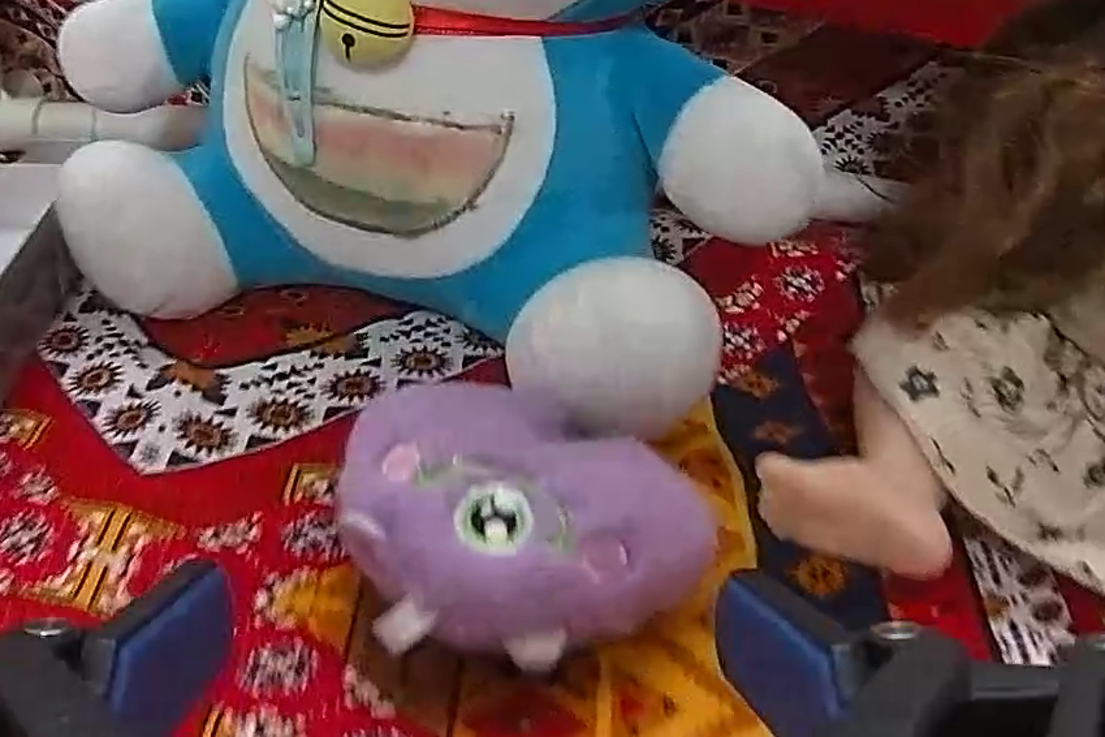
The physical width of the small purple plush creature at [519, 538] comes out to 8 centimetres.
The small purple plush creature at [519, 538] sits 18 centimetres from the camera.
